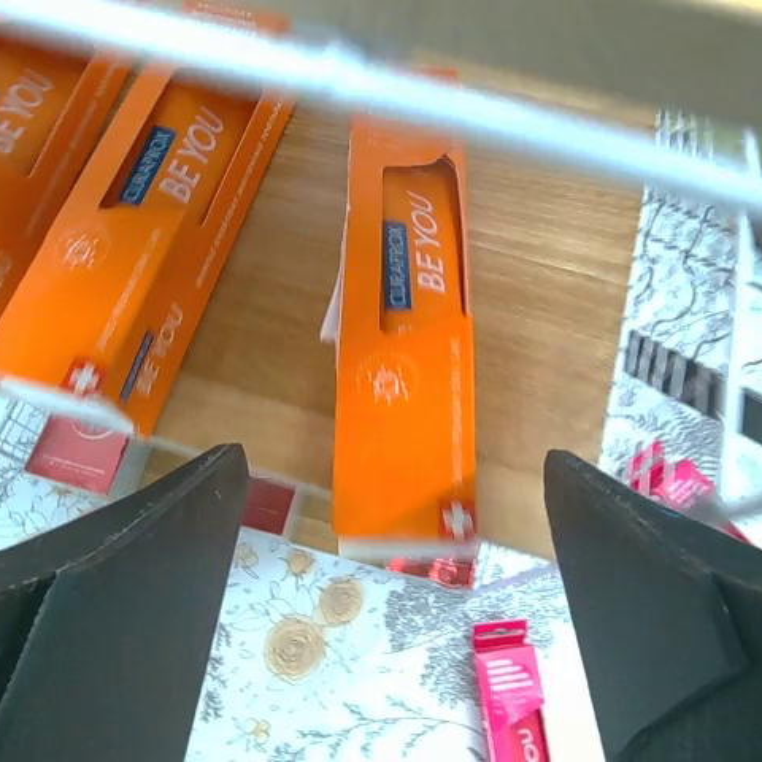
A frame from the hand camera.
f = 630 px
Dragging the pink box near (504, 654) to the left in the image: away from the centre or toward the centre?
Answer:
toward the centre
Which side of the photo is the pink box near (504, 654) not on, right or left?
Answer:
left
